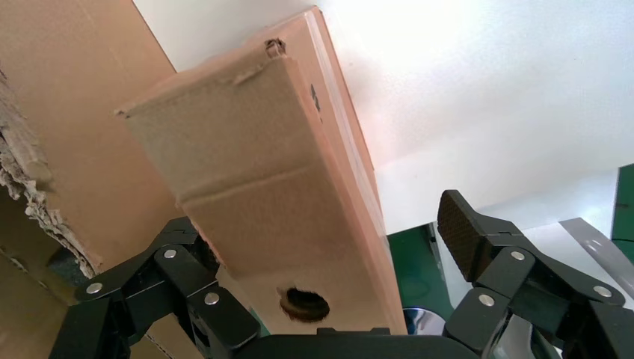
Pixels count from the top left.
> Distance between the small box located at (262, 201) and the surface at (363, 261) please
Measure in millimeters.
Roughly 40 mm.
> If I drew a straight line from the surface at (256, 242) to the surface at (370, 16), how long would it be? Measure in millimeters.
Around 215 mm.
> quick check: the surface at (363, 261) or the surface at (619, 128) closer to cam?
The surface at (363, 261), by the look of it.
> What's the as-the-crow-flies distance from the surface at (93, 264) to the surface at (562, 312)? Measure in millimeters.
That's roughly 213 mm.
